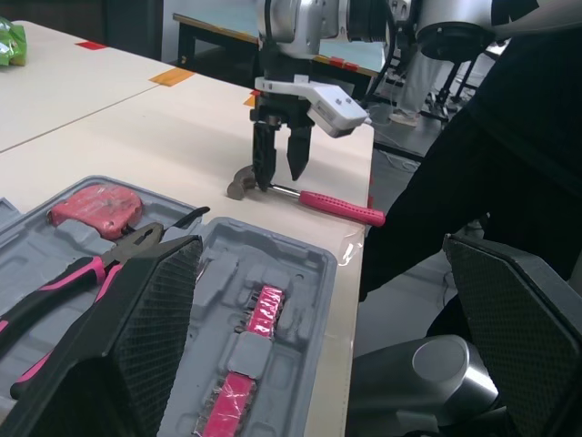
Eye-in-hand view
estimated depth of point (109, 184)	12.9 inches
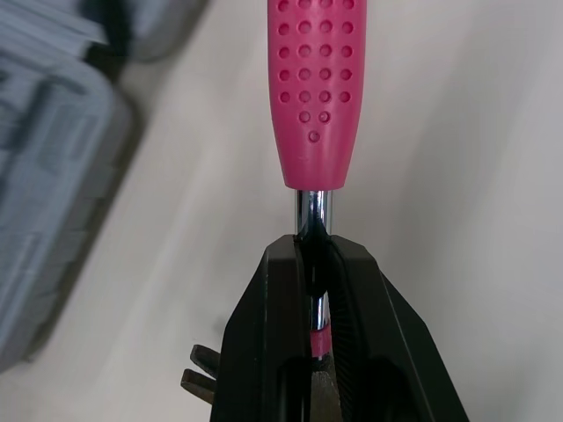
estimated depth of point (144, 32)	4.5 inches
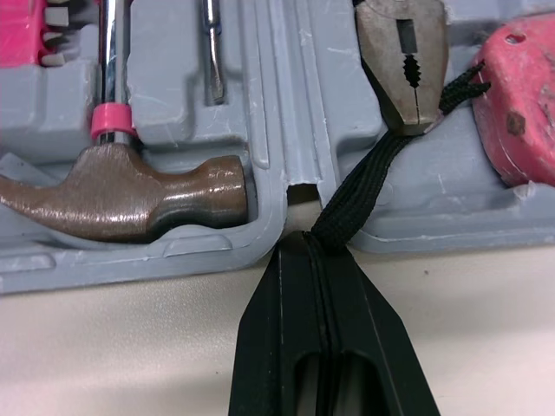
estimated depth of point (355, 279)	2.8 inches
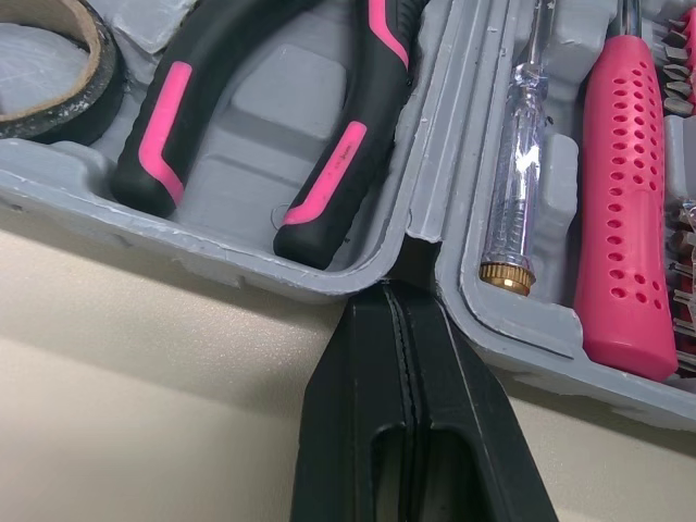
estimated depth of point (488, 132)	3.7 inches
